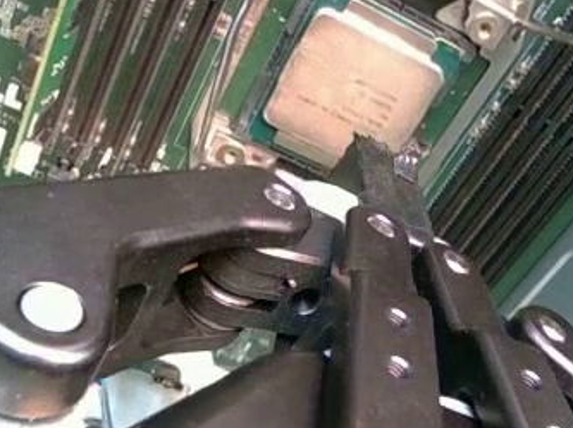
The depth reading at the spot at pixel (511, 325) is 117 mm.
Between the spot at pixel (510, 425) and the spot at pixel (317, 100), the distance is 130 mm.
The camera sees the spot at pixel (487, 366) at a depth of 93 mm.
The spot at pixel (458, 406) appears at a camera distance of 93 mm.
